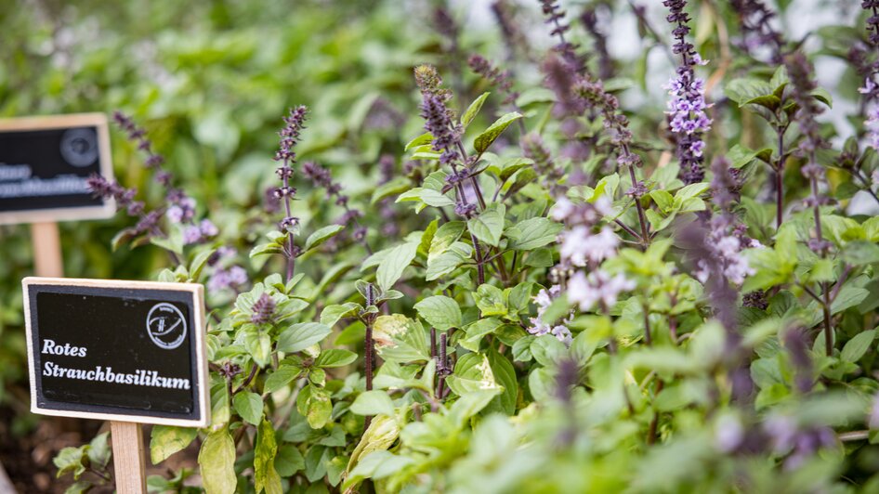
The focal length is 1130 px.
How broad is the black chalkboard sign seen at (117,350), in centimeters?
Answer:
Roughly 10.2 cm.
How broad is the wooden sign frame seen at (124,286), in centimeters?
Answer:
Roughly 10.2 cm.
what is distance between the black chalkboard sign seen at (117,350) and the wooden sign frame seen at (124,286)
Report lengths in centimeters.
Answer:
approx 4.0 cm
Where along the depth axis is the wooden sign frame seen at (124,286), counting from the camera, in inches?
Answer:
About 24.1 in from the camera.
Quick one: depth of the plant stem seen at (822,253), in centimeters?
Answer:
I'd estimate 59.1 cm.
